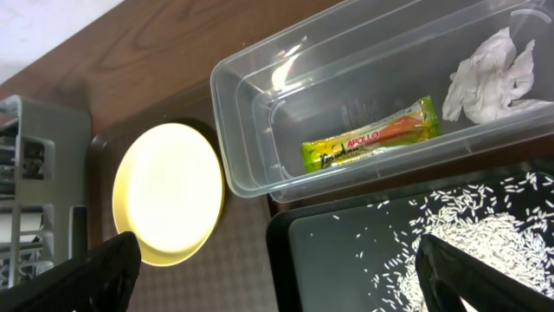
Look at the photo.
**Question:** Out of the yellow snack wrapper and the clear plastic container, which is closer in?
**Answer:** yellow snack wrapper

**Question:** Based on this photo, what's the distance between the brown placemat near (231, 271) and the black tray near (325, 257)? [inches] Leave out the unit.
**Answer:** 4.6

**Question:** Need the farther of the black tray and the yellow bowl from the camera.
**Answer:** yellow bowl

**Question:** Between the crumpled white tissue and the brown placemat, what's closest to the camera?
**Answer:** crumpled white tissue

